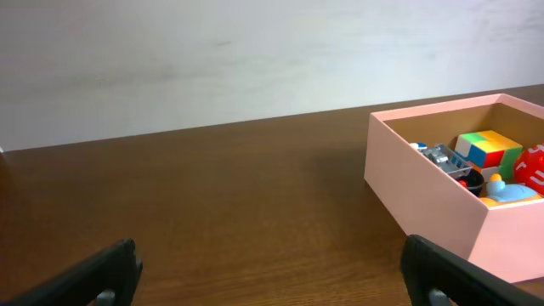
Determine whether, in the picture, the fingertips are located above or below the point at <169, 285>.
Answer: above
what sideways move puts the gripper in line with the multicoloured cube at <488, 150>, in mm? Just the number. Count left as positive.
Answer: -275
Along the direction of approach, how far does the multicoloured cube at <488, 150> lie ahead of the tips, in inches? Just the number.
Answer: 9.7
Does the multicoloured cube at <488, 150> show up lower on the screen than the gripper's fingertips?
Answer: no
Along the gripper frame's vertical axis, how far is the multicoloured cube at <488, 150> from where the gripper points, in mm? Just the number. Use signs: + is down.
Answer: 77
